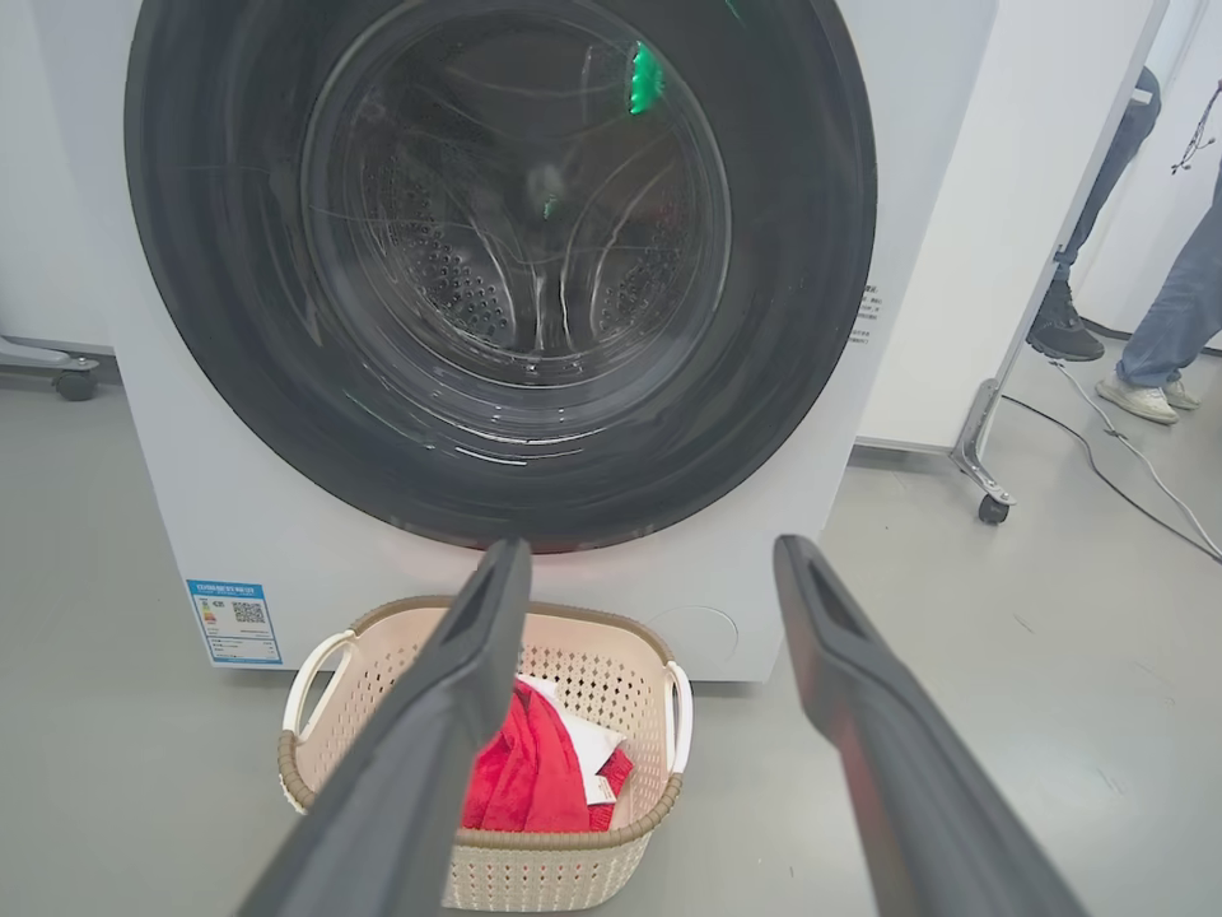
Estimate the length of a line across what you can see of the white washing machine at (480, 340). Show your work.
Actual size ≈ 55.0 cm
Endpoints: (113, 340), (886, 340)
Size in the image = 886 − 113 = 773 px
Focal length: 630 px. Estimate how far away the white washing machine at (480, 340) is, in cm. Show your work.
Depth = focal length × actual size ÷ size in the image = 630 × 55.0 ÷ 773 = 44.8 cm
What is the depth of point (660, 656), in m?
0.52
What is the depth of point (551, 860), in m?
0.40
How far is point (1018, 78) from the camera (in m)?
0.84
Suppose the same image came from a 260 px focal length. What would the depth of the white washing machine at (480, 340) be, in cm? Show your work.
Depth = focal length × actual size ÷ size in the image = 260 × 55.0 ÷ 773 = 18.5 cm
